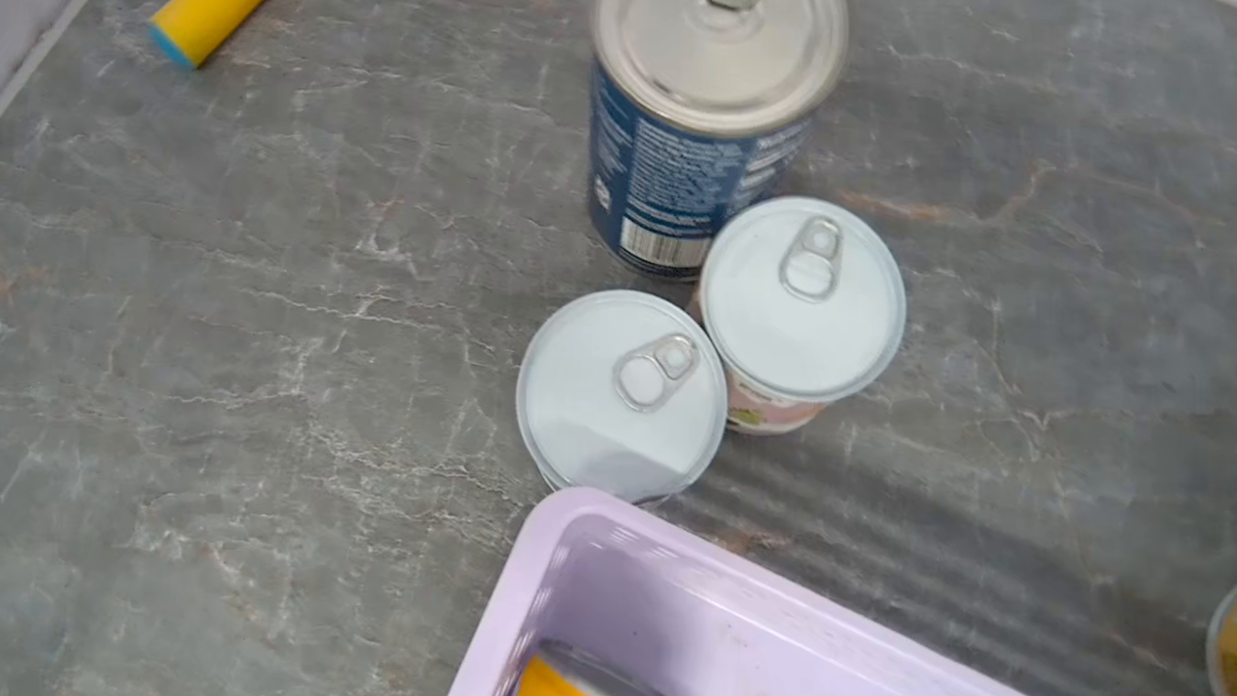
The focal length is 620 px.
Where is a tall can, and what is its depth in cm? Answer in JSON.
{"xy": [721, 23], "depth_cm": 20.0}
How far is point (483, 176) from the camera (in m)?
0.309
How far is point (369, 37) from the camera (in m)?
0.327
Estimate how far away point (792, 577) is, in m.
0.267
